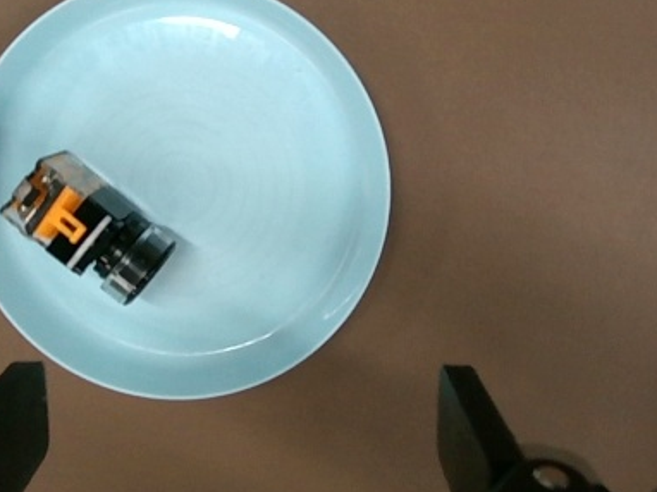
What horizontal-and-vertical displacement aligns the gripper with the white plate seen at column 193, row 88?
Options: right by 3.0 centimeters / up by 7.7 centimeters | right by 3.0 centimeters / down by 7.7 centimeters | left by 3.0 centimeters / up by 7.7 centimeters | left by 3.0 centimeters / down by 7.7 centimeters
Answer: left by 3.0 centimeters / up by 7.7 centimeters
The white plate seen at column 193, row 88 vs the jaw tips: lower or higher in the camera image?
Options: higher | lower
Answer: higher
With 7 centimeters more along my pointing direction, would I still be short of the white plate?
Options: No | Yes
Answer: Yes
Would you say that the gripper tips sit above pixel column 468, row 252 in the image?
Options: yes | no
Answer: no
